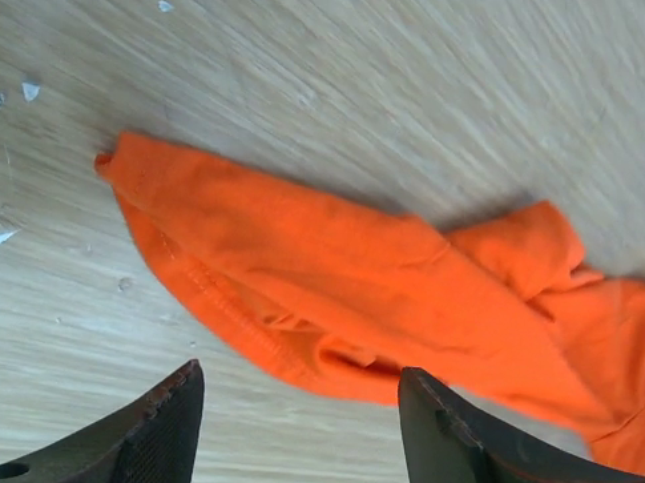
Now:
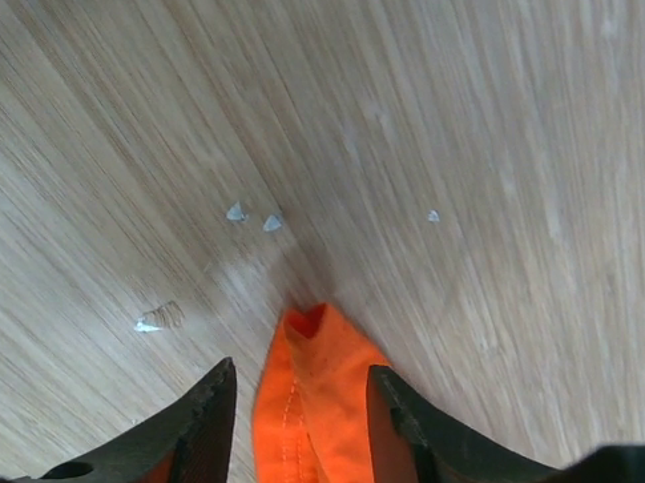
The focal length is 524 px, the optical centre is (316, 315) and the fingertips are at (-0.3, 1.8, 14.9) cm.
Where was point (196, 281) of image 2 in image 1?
[9, 175]
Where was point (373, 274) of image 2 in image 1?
[151, 88]
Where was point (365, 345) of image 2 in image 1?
[188, 152]
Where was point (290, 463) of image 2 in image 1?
[210, 290]
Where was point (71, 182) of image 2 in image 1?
out of view
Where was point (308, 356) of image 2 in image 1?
[145, 187]
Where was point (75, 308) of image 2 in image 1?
out of view
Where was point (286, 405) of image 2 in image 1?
[162, 239]
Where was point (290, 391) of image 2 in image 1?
[157, 226]
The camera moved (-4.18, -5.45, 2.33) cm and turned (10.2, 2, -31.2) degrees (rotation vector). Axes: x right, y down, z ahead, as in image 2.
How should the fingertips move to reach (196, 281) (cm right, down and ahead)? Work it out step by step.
In image 1: (9, 175)
Lens distortion: small
With the camera's turn undone = (9, 175) rotated by (-10.2, -2, 31.2) degrees = (92, 129)
Disparity in y = 129 - 281 = -152 px
Pixels from centre = 129 - 315 = -186 px
Depth = (focal length × move down - pixels from centre × move ahead) / disparity = (524 × (-5.45) - (-186) × 2.33) / (-152) = (-2855.8 - (-433.38)) / (-152) = -2422.42 / (-152) = 15.9 cm
Right of the camera = (x - centre x) × depth / focal length = (196 - 316) × 15.9 / 524 = -3.6 cm
Down from the camera = (y - centre y) × depth / focal length = (281 - 315) × 15.9 / 524 = -1.0 cm
From the fingertips = (right, down, depth) - fingertips = (-3.6, -1.0, 15.9) - (-0.3, 1.8, 14.9) = (-3.3, -2.8, 1.0) cm
Would closing now pinch that exact spot? no
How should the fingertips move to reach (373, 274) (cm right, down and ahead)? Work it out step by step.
In image 1: (151, 88)
Lens distortion: small
With the camera's turn undone = (151, 88) rotated by (-10.2, -2, 31.2) degrees = (253, 134)
Disparity in y = 134 - 274 = -140 px
Pixels from centre = 134 - 315 = -181 px
Depth = (focal length × move down - pixels from centre × move ahead) / disparity = (524 × (-5.45) - (-181) × 2.33) / (-140) = (-2855.8 - (-421.73)) / (-140) = -2434.07 / (-140) = 17.4 cm
Right of the camera = (x - centre x) × depth / focal length = (373 - 316) × 17.4 / 524 = 1.9 cm
Down from the camera = (y - centre y) × depth / focal length = (274 - 315) × 17.4 / 524 = -1.4 cm
From the fingertips = (right, down, depth) - fingertips = (1.9, -1.4, 17.4) - (-0.3, 1.8, 14.9) = (2.2, -3.2, 2.5) cm
Would closing now pinch that exact spot? no
